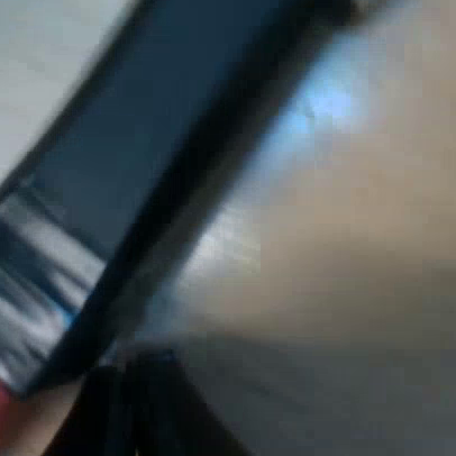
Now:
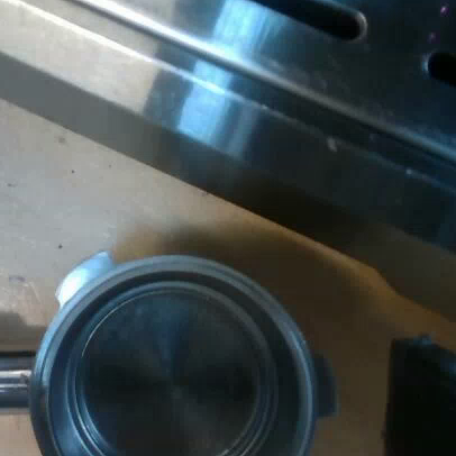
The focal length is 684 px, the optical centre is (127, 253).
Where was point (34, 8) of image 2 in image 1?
out of view
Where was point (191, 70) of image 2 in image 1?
out of view
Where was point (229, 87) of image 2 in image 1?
out of view
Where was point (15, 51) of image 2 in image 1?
out of view
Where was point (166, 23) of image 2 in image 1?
out of view
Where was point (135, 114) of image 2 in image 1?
out of view
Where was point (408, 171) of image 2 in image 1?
out of view
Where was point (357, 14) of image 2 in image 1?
out of view
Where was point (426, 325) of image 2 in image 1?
out of view
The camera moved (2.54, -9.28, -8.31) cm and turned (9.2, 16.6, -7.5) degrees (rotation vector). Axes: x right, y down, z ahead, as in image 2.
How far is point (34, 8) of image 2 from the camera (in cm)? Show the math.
In image 1: out of view, so can't triangulate
Estimated depth: about 12.9 cm
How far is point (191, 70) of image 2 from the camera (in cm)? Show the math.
In image 1: out of view, so can't triangulate
Estimated depth: about 12.5 cm
